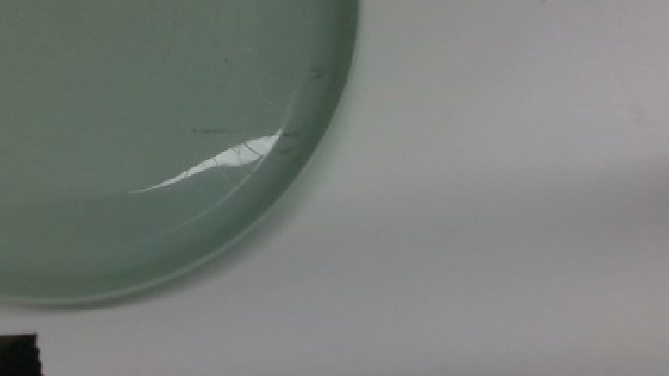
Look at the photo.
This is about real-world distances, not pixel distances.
Give an estimate of the distance between pixel x=642, y=156 and pixel x=181, y=363.
16.3 cm

Tell me the distance from the viewpoint to pixel x=642, y=156.
25.6 cm

What's the range from the camera to pixel x=628, y=275?
25.0 cm

Report the point-to-point distance between pixel x=628, y=275 and pixel x=145, y=99.
16.7 cm

What distance is there between pixel x=456, y=282 and pixel x=373, y=0?
9.9 cm

Under 10 cm from the camera, pixel x=181, y=363? (Y/N)
N

Is pixel x=456, y=282 at less than 13 cm from the camera? (Y/N)
N

Estimate the camera's range to pixel x=373, y=0.
26.6 cm

